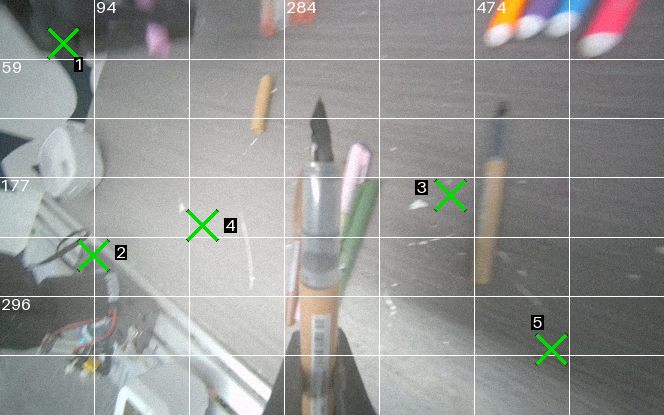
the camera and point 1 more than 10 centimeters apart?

yes

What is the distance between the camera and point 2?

35.0 centimeters

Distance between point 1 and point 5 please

36.7 centimeters

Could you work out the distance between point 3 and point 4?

26.3 centimeters

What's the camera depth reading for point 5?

14.6 centimeters

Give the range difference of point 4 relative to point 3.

10.2 centimeters

